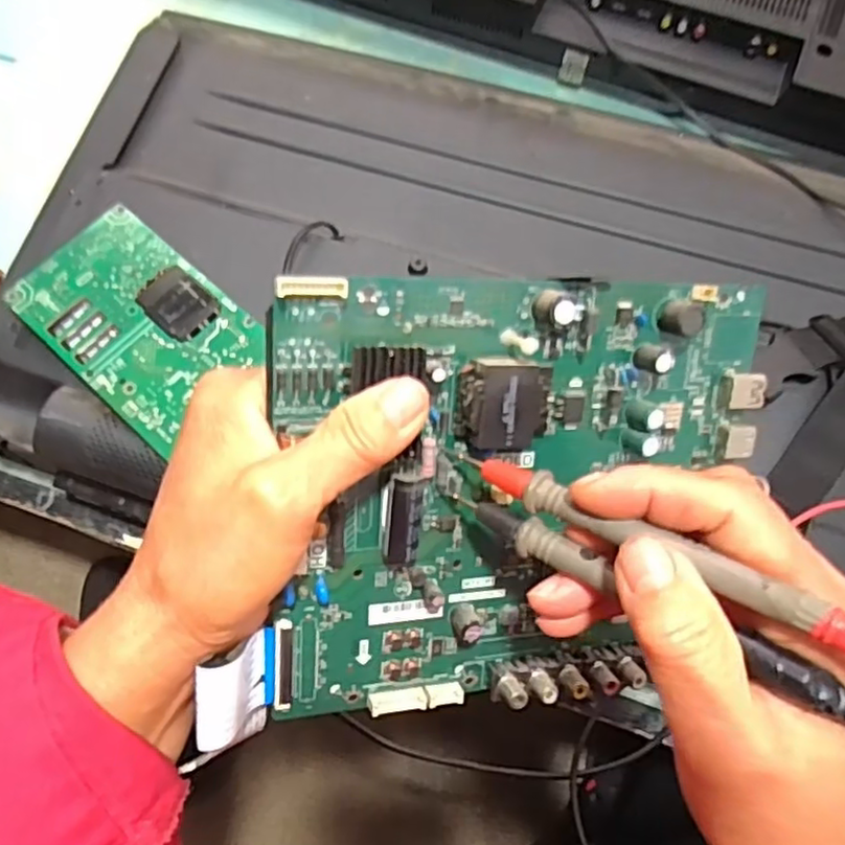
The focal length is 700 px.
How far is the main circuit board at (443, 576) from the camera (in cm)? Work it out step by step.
Endpoints: (269, 401), (764, 401)
Actual span ≈ 18.9 cm
Span in the image = 764 - 269 = 495 px
Distance from the camera = focal length × actual span / span in the image = 700 × 18.9 / 495 = 26.7 cm
